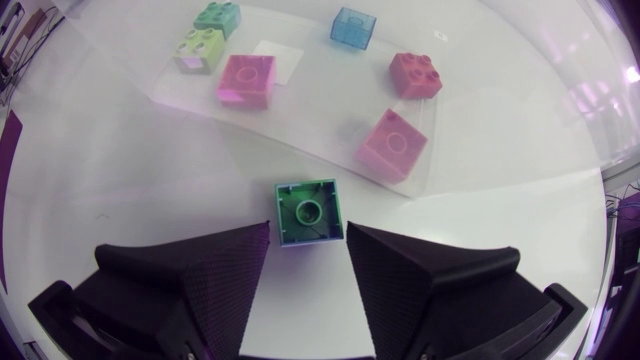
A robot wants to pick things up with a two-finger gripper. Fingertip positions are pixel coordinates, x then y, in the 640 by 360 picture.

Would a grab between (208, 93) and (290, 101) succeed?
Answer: Yes

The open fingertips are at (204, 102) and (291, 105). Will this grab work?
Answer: Yes

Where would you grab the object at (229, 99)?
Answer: [[213, 87], [288, 94]]

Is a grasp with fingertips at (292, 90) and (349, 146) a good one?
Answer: No

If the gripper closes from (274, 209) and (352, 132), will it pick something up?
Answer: No

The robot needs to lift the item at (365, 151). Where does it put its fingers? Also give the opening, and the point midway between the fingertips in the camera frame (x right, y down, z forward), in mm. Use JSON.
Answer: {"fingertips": [[351, 128], [414, 181]], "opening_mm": 54, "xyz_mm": [47, -9, 140]}

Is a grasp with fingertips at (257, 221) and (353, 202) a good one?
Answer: Yes

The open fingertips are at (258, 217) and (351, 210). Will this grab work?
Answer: Yes

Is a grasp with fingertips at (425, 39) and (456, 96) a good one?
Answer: No

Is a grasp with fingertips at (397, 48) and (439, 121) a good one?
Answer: Yes

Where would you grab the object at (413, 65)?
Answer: [[400, 49], [420, 119]]

